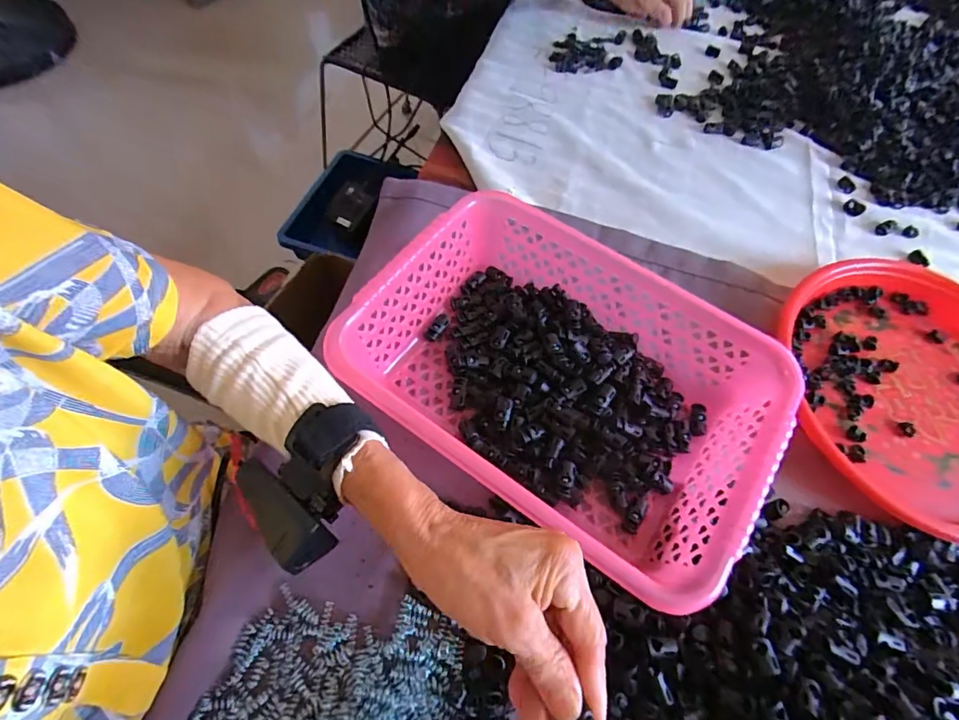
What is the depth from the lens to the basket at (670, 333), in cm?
37.7
